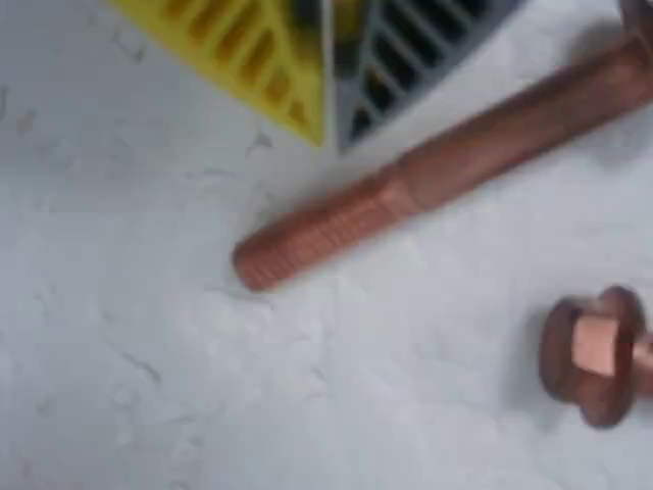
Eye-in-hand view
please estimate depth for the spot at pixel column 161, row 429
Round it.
Close to 6 inches.
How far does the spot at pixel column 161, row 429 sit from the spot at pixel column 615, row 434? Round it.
Somewhere around 6 inches.
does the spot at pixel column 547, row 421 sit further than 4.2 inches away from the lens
Yes.
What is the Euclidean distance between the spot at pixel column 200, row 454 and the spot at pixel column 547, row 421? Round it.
About 4 inches apart.
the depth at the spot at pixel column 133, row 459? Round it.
Around 6 inches.
